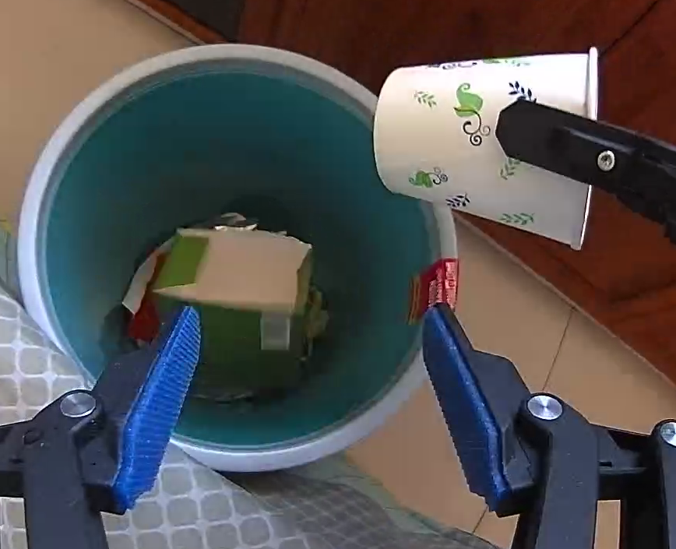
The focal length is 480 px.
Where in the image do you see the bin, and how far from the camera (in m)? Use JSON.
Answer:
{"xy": [45, 188], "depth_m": 0.207}

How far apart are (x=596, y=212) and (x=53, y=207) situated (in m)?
0.57

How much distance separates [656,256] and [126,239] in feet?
2.03

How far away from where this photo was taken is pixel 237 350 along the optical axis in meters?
0.31

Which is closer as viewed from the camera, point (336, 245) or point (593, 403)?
point (336, 245)

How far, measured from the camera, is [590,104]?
4.95 inches

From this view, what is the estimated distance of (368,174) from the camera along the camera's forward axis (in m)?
0.31

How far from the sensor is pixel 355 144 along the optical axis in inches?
11.76

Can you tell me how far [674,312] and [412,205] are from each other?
57.8 centimetres

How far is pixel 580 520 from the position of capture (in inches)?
2.08

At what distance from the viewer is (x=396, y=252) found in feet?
1.03

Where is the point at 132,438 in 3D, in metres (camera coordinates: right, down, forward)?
(-0.033, 0.029, 0.072)

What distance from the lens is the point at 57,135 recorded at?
21.2 centimetres

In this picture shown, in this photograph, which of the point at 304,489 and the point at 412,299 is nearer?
the point at 304,489

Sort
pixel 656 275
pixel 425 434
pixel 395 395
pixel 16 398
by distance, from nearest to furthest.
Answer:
pixel 16 398
pixel 395 395
pixel 656 275
pixel 425 434

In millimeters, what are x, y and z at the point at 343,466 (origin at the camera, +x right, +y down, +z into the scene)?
(5, 129, 303)

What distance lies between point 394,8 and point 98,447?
494 millimetres

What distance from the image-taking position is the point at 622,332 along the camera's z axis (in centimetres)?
71.9

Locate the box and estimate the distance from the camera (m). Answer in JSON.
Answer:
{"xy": [244, 305], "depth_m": 0.294}
